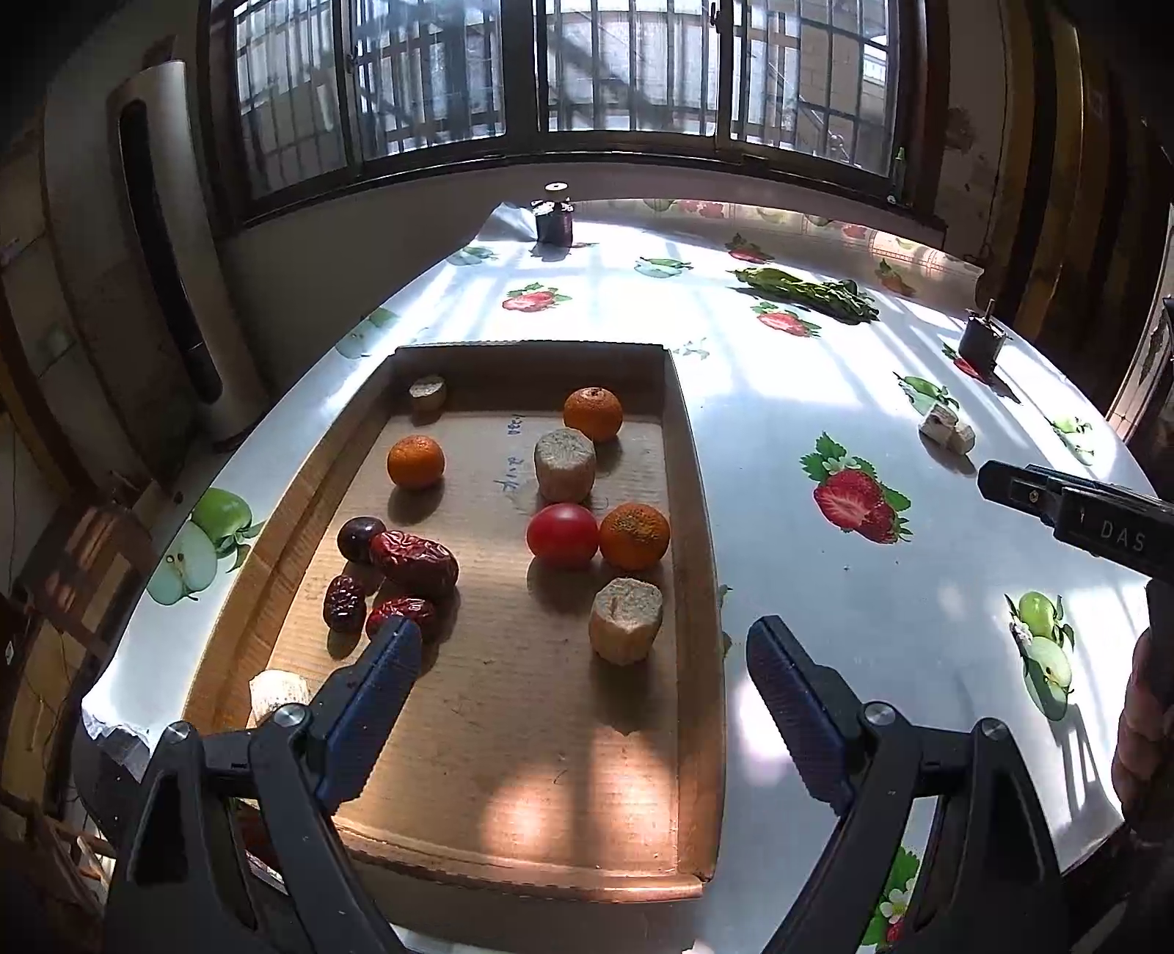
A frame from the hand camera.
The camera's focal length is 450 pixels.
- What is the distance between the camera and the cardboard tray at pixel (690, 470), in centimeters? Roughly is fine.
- Depth: 22 cm.
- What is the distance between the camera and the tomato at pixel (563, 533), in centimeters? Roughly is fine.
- Depth: 20 cm.
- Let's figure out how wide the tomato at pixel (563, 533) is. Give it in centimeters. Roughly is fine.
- Around 3 cm, I'd say.
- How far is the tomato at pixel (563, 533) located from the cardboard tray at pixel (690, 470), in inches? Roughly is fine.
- They're about 3 in apart.
